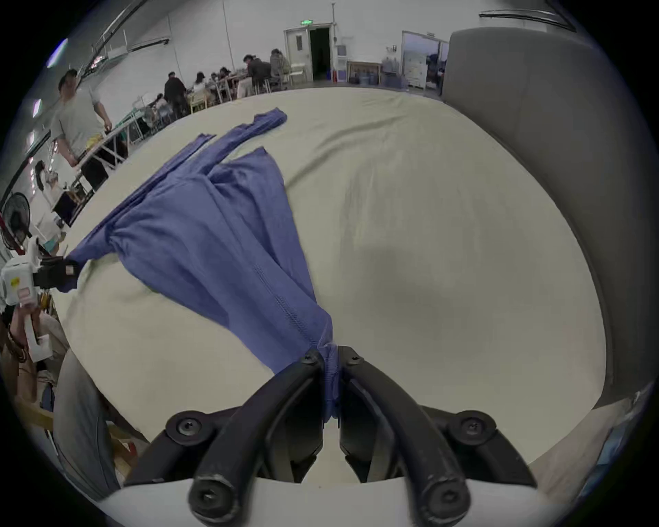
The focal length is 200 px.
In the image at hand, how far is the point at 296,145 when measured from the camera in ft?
1.056

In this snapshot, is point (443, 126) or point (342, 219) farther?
point (443, 126)

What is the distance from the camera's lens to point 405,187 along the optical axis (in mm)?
240

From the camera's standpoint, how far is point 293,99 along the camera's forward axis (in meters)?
0.624

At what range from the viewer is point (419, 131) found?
0.371 m

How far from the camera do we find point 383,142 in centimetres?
32.4

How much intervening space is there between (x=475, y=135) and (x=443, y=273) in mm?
597

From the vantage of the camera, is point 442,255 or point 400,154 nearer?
point 442,255

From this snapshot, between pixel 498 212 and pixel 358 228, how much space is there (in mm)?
226

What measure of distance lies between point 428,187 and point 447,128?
1.303 ft

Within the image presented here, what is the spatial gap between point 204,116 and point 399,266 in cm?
121.8

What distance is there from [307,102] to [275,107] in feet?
0.395

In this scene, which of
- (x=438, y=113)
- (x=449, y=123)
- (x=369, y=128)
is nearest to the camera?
(x=369, y=128)

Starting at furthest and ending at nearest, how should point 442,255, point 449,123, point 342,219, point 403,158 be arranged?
point 449,123 > point 403,158 > point 342,219 > point 442,255

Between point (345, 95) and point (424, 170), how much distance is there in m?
0.709

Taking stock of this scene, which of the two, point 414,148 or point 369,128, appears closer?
point 414,148

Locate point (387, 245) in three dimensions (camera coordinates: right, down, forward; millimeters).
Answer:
(59, -19, 193)

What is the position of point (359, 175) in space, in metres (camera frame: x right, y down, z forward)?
(0.043, -0.125, 0.256)

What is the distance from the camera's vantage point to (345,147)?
0.310m

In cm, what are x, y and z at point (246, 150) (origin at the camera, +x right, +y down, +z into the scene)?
(-17.1, -23.4, 33.6)

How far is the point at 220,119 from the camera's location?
1.900 ft

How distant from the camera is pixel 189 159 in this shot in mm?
359

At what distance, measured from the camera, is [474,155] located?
31.7 centimetres
